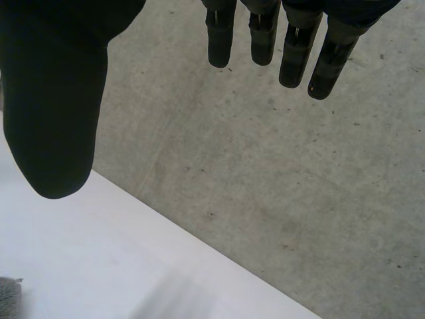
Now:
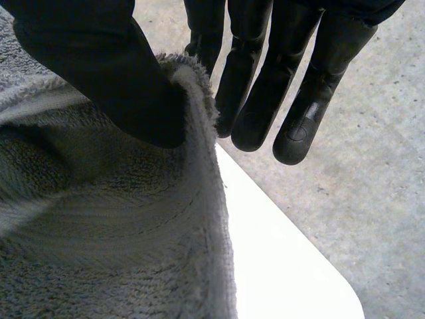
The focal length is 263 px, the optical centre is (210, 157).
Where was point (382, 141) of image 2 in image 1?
[321, 191]
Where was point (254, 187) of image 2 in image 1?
[225, 261]
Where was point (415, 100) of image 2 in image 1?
[334, 152]
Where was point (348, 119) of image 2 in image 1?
[287, 179]
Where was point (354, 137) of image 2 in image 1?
[297, 193]
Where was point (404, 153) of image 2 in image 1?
[343, 197]
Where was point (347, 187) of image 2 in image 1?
[307, 238]
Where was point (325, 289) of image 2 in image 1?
out of view
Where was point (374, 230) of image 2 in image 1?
[343, 272]
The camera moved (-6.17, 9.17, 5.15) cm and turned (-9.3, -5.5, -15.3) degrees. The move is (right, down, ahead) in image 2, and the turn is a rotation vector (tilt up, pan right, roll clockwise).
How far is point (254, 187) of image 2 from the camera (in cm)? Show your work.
Match in image 1: (225, 261)
Lens distortion: small
Corrected for the turn = (225, 261) rotated by (9.3, 5.5, 15.3) degrees = (228, 219)
Shift in y = 219 - 187 = 32 px
Pixels from centre = 219 - 157 = 62 px
Depth = (focal length * move down - pixels from centre * move ahead) / shift = (263 * 9.17 - 62 * 5.15) / 32 = (2411.71 - 319.3) / 32 = 2092.41 / 32 = 65.4 cm
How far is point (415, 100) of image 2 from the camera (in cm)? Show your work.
Match in image 1: (334, 152)
Lens distortion: small
Corrected for the turn = (334, 152) rotated by (9.3, 5.5, 15.3) degrees = (370, 147)
Shift in y = 147 - 100 = 47 px
Pixels from centre = 147 - 157 = -10 px
Depth = (focal length * move down - pixels from centre * move ahead) / shift = (263 * 9.17 - (-10) * 5.15) / 47 = (2411.71 - (-51.5)) / 47 = 2463.21 / 47 = 52.4 cm
